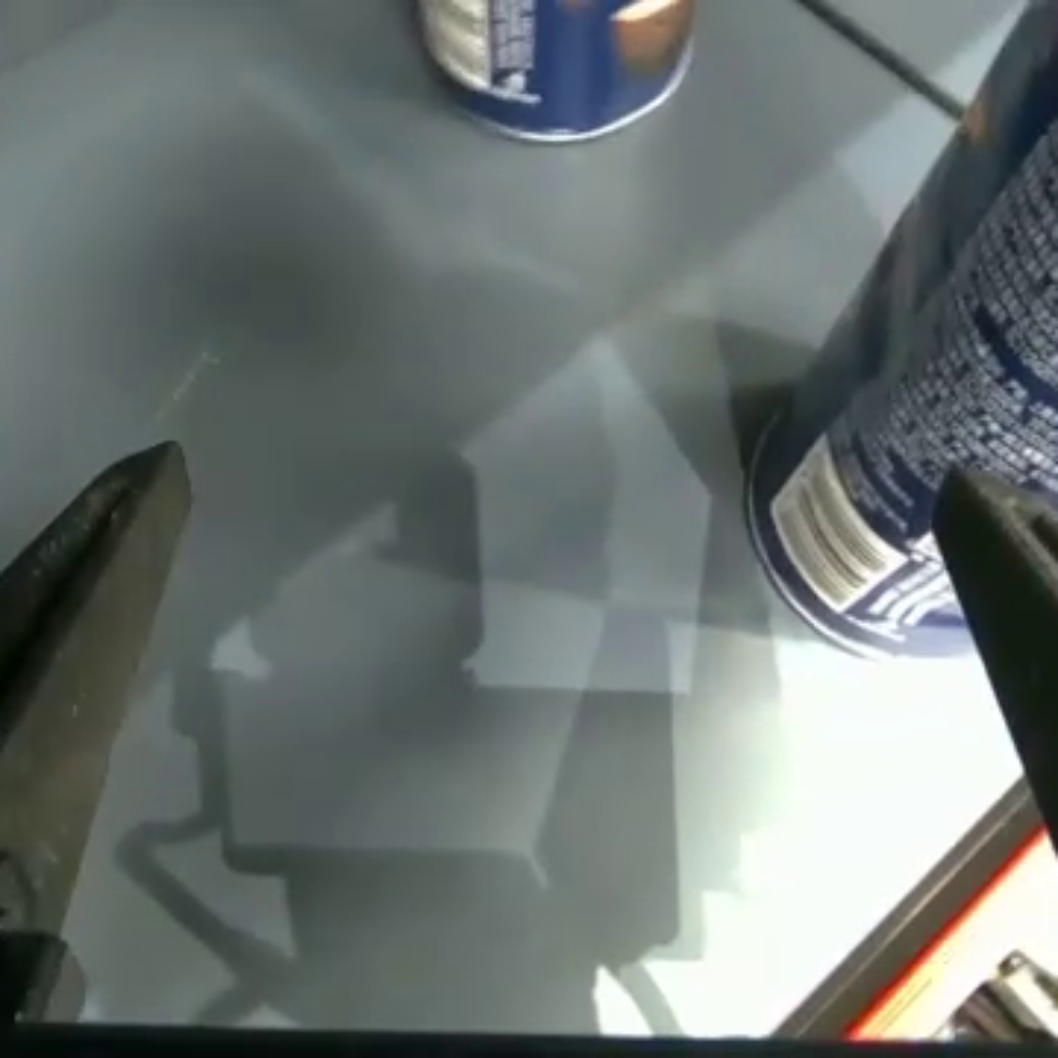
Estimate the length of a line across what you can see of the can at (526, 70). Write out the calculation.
Physical size: about 5.8 cm
Opposite edges: (442, 70), (683, 70)
Size in the image = 683 - 442 = 241 px
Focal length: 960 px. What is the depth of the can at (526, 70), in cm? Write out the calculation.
Distance from the camera = focal length * physical size / size in the image = 960 * 5.8 / 241 = 23.1 cm
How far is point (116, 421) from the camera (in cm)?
20.9
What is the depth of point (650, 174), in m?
0.23
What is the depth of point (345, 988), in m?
0.18
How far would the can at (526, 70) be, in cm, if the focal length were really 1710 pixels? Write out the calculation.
Distance from the camera = focal length * physical size / size in the image = 1710 * 5.8 / 241 = 41.2 cm
